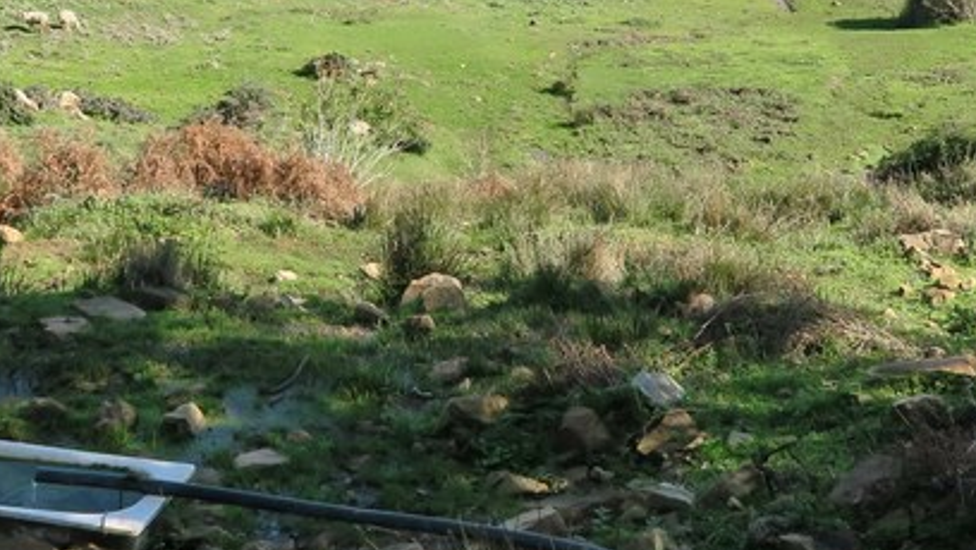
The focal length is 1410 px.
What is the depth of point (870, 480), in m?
5.160
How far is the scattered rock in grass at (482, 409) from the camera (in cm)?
635.9
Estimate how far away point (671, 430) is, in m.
5.992
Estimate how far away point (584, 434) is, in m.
6.066
